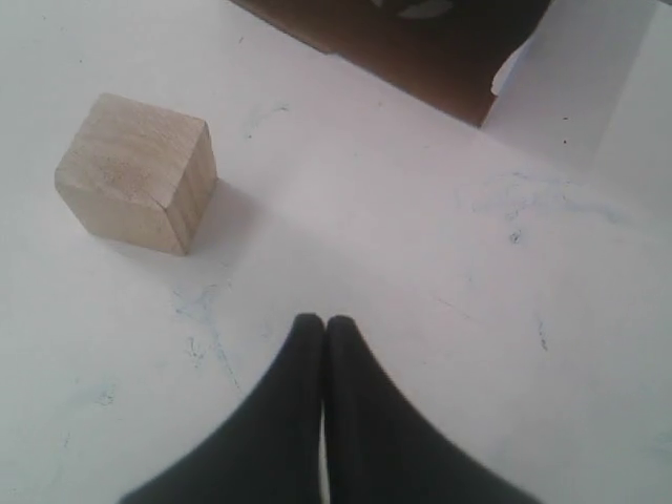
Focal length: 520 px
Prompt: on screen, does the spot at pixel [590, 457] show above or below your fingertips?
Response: In the shot, the spot at pixel [590, 457] is below the fingertips.

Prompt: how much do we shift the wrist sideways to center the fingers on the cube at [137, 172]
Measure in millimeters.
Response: 101 millimeters left, more or less.

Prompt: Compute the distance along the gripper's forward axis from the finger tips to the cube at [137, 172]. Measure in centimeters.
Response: I'd say 16.7 centimeters.

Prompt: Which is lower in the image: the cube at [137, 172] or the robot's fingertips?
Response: The robot's fingertips are lower in the image.

